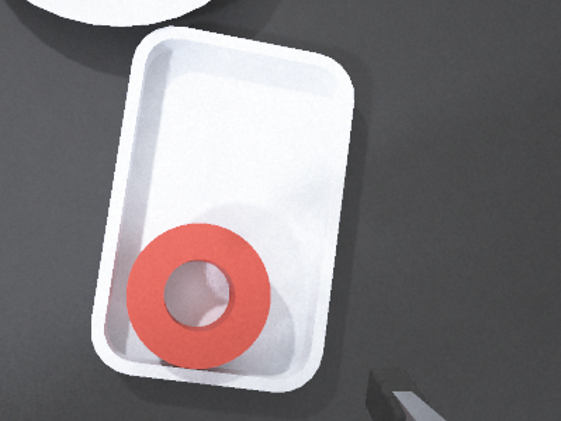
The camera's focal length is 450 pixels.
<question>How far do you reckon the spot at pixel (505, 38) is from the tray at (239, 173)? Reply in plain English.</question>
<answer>Just about 16.8 cm.</answer>
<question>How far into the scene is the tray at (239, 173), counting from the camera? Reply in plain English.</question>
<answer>The depth is 22.6 cm.</answer>
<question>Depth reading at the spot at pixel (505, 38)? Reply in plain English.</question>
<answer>I'd estimate 27.7 cm.</answer>
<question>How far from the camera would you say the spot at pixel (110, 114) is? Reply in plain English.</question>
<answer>21.7 cm or so.</answer>
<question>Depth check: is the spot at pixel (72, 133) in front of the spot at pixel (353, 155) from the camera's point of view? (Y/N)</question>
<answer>Y.</answer>
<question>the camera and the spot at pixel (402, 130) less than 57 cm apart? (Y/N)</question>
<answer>Y.</answer>
